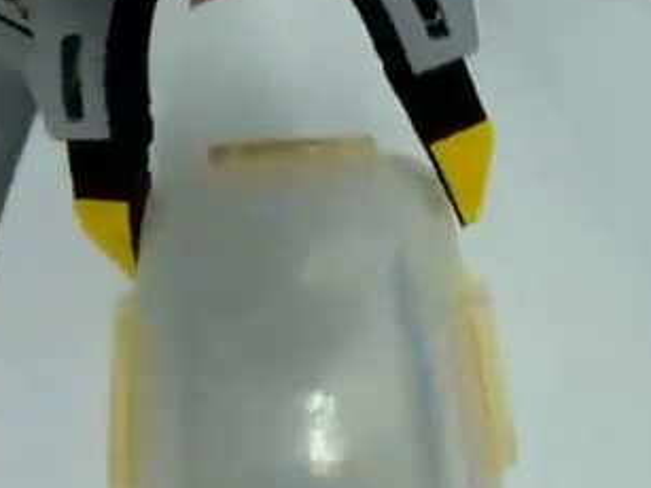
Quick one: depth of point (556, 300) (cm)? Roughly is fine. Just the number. 22
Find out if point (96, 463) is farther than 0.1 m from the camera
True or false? True
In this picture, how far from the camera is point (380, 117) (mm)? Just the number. 279
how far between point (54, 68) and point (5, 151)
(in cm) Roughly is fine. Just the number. 25
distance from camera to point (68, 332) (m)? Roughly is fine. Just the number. 0.20
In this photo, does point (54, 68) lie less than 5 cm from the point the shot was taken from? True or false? False
